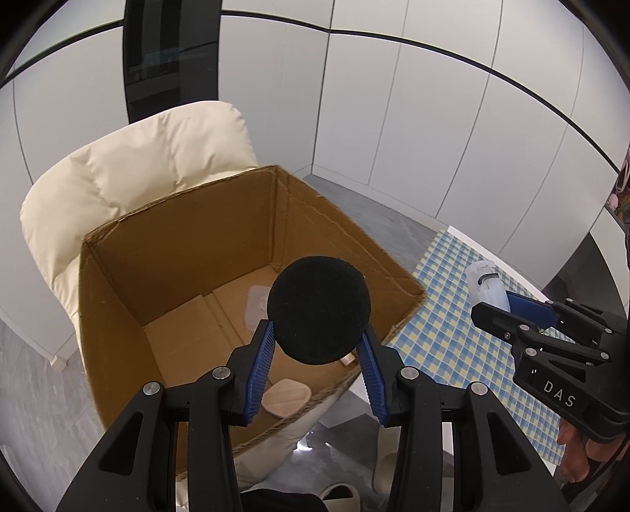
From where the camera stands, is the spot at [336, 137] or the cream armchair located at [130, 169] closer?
the cream armchair located at [130, 169]
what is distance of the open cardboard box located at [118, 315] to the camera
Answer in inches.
9.7 in
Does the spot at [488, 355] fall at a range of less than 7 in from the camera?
no
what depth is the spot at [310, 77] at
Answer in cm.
106.2 cm
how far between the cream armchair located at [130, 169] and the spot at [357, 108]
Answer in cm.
127.0 cm
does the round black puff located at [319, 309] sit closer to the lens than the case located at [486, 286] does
yes
